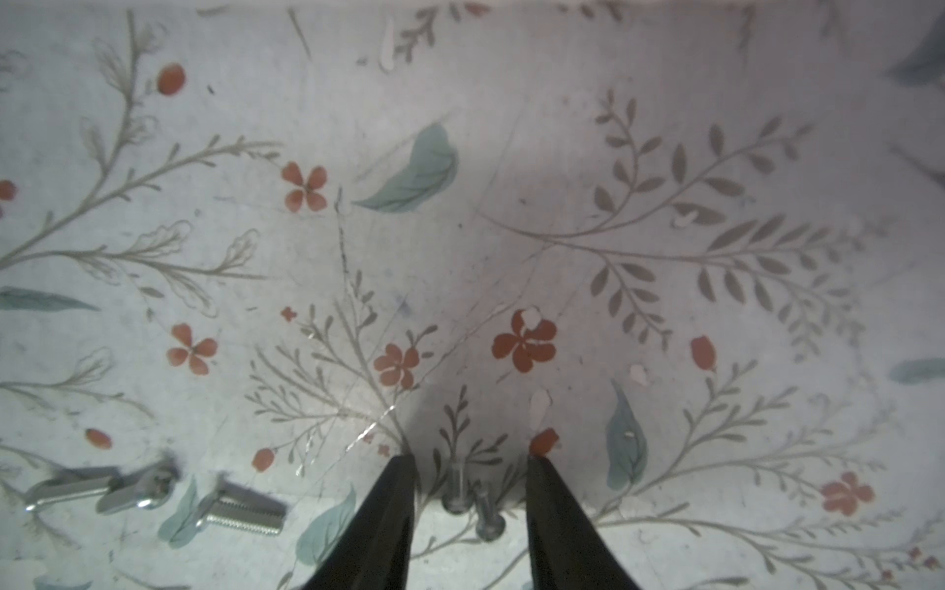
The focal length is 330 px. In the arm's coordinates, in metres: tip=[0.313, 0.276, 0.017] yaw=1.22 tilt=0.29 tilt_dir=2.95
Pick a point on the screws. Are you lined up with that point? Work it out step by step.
Screws: pixel (143, 490)
Going straight down, the gripper lands at: (471, 466)
Error right in the image ≈ -0.094 m
Error up in the image ≈ -0.004 m
Image right, in the arm's axes = (cos(yaw), sin(yaw)) = (cos(1.22), sin(1.22)) = (0.344, 0.939)
Image up, in the arm's axes = (-sin(yaw), cos(yaw)) = (-0.939, 0.344)
Move = error right × image right + error up × image up = -0.094 × (0.344, 0.939) + (-0.004) × (-0.939, 0.344) = (-0.029, -0.090) m
Target = tip + move = (0.313, 0.276) + (-0.029, -0.090) = (0.284, 0.186) m
Length of the move = √((-0.029)² + (-0.090)²) = 0.095 m
Lined up (within 0.02 m)? 0.095 ≥ 0.02, so no
